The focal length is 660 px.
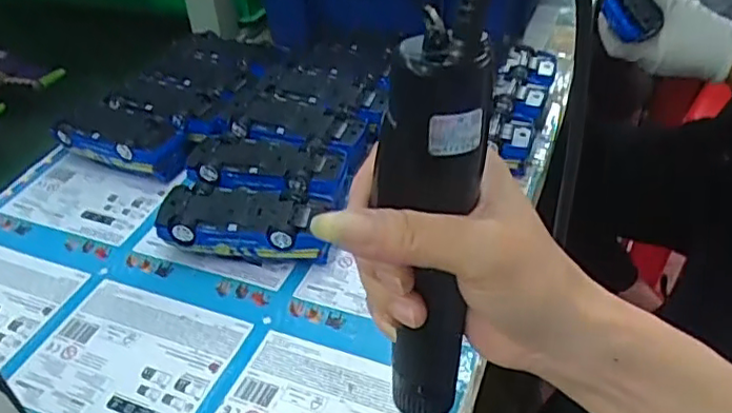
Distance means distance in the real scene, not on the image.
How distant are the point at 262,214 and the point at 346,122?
135 millimetres

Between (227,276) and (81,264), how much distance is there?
0.398 feet

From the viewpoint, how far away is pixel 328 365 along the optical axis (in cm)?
42.5

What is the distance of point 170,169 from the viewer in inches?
22.70

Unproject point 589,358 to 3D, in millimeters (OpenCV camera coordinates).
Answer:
(97, 66, 285)

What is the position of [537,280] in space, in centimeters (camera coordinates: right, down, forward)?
(6.7, 2.9, 25.7)

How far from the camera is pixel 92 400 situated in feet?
1.370

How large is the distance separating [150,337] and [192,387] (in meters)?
0.056

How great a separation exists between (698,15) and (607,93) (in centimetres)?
47.8

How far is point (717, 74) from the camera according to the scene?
65.7 cm

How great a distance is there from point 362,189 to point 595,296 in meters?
0.111

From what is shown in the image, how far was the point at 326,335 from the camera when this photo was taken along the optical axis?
1.458 ft

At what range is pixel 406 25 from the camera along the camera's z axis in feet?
2.520

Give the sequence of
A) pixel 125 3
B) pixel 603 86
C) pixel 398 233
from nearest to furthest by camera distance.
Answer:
pixel 398 233
pixel 125 3
pixel 603 86

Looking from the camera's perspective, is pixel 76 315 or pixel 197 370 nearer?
pixel 197 370

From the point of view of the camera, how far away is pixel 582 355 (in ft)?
0.930

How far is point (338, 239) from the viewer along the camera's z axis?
0.822ft

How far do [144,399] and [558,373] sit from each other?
0.261 m

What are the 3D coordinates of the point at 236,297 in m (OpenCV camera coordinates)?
(-0.094, 0.066, 0.476)

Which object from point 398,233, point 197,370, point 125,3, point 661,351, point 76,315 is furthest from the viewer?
point 125,3

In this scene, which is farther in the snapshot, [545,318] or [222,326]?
[222,326]

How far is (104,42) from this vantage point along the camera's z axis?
857 mm
